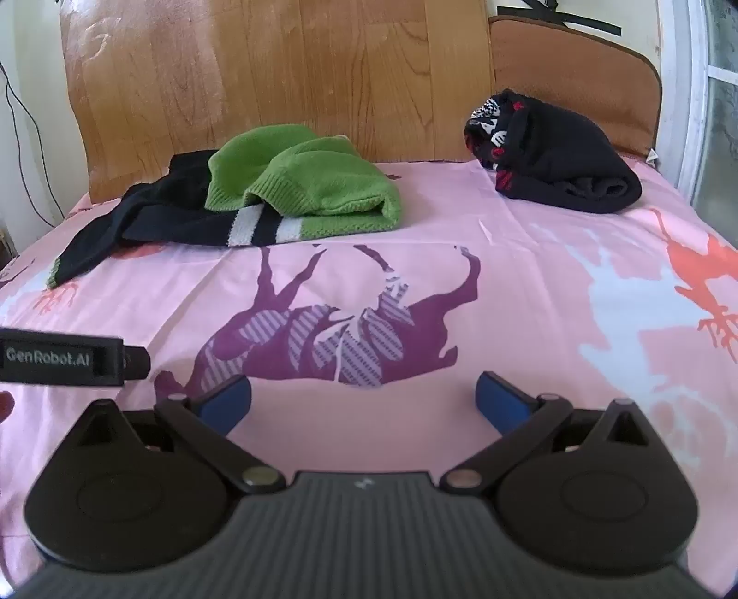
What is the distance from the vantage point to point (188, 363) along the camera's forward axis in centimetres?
18.0

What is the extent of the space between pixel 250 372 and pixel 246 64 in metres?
0.483

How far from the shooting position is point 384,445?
0.445 ft

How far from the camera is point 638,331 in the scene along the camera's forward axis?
156 millimetres

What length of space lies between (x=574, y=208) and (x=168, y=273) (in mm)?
385

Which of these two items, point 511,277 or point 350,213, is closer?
point 511,277

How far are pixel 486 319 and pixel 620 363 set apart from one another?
84 mm

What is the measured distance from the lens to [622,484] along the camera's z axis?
4.3cm

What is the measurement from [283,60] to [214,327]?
1.408 ft

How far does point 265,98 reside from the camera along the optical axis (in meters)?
0.452

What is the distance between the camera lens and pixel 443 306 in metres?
0.200

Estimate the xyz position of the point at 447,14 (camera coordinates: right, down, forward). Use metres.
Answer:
(0.121, -0.397, 0.346)

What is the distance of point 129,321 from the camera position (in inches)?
7.95

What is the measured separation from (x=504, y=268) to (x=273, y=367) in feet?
0.530

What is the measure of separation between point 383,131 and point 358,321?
1.227 ft

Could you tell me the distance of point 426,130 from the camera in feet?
1.491

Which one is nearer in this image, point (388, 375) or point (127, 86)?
point (388, 375)

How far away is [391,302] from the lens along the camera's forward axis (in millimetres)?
209

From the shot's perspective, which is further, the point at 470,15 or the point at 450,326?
the point at 470,15

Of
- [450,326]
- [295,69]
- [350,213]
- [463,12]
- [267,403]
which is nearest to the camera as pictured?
[267,403]

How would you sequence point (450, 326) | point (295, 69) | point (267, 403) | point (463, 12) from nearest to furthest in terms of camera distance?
point (267, 403), point (450, 326), point (463, 12), point (295, 69)

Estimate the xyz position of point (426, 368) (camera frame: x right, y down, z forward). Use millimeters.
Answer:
(33, 36, 166)

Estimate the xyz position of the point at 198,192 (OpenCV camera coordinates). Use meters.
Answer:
(-0.197, -0.126, 0.367)
